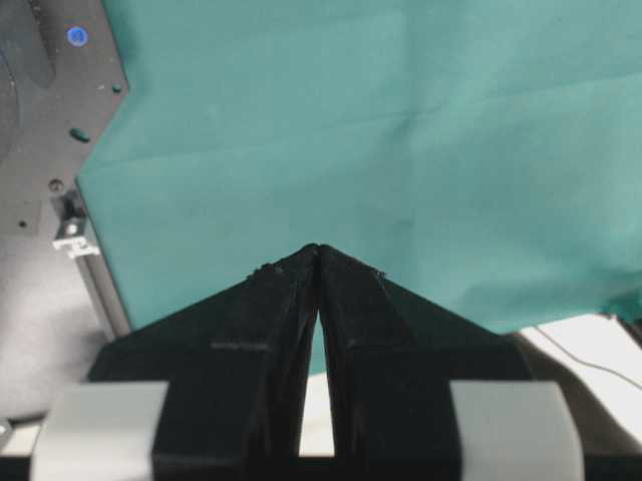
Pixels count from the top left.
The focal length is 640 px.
Query: I want to know how far the surface at (501, 442) is from the camera. Tell me briefly.
Result: 73 mm from the camera.
Query: Can you measure the surface at (215, 440) to the surface at (501, 442)? Tell me briefly.
Result: Best guess: 34 mm.
Query: Quick one: the surface at (215, 440) or the surface at (38, 416), which is farther out from the camera? Tell me briefly.
Result: The surface at (38, 416) is the more distant one.
Query: Compute the norm of the vector from the surface at (529, 277) to the surface at (38, 416). Tell me briefly.
Result: About 430 mm, straight-line.
Query: distance camera the surface at (529, 277)
Tell me briefly.
Result: Somewhere near 551 mm.
Query: The surface at (276, 257) is how far from the camera? Tell me briefly.
Result: 497 mm, roughly.
Query: Estimate the distance from the camera to the surface at (42, 310). Tell me briefly.
Result: Looks like 475 mm.
